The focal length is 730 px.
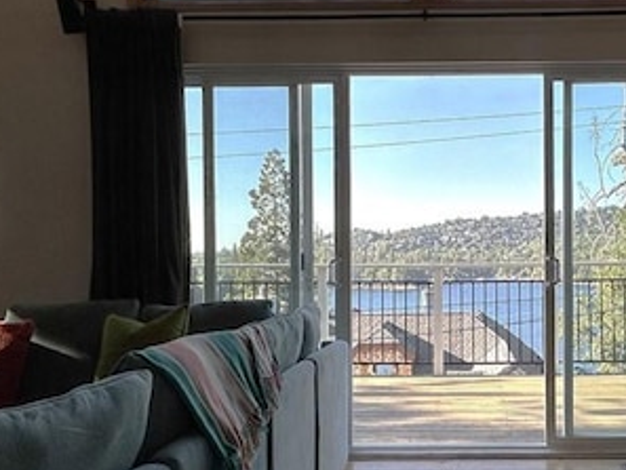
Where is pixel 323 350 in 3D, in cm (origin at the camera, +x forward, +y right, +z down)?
(319, 6, 51)

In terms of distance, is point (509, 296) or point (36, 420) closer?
point (36, 420)

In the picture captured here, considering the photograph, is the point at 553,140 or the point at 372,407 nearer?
the point at 553,140

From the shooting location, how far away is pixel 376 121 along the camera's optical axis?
19.7 ft

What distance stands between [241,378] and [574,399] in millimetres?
2374

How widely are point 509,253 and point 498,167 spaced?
91cm

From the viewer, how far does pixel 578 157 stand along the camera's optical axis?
3.70m

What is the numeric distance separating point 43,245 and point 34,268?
131 millimetres

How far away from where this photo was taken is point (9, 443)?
3.58 ft

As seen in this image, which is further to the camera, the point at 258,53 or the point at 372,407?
the point at 372,407

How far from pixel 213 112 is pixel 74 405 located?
2960 mm

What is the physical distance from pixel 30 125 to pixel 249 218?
4.04 ft

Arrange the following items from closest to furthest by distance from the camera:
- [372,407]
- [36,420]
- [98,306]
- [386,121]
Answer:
1. [36,420]
2. [98,306]
3. [372,407]
4. [386,121]

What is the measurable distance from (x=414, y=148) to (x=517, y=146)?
95cm

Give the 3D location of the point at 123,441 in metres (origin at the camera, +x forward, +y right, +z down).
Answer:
(1.42, -0.34, 0.38)

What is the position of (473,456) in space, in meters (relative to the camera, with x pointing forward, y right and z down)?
(3.69, 0.84, 1.17)

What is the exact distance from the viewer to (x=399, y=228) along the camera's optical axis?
6.61m

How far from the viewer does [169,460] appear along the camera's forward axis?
1.55 metres

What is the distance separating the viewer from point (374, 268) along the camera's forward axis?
6539mm

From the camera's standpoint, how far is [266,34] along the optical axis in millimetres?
4025

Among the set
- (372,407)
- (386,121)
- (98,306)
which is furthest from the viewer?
(386,121)

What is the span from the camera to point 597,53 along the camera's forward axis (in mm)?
3645

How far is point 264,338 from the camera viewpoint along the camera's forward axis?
2406 millimetres
